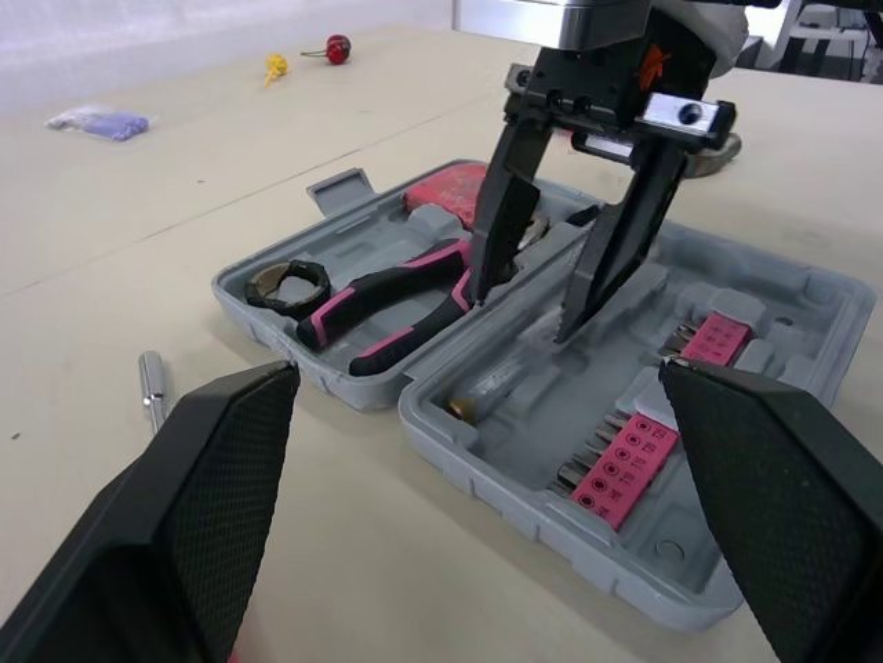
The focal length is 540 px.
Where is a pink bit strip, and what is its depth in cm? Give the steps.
Pixel: (611, 489)
Opposite edges: (604, 452), (648, 483)
Size in pixels = √((648 − 604)² + (483 − 452)²) = 54 px
Actual size ≈ 1.7 cm
Depth = focal length × actual size ÷ size in pixels = 540 × 1.7 ÷ 54 = 17.0 cm
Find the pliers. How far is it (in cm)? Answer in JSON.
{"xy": [443, 265], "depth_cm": 27.6}
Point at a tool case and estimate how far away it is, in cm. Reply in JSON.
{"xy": [522, 455], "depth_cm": 18.9}
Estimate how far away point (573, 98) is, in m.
0.17
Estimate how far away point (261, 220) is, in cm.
36.0
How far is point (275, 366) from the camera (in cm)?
9.5
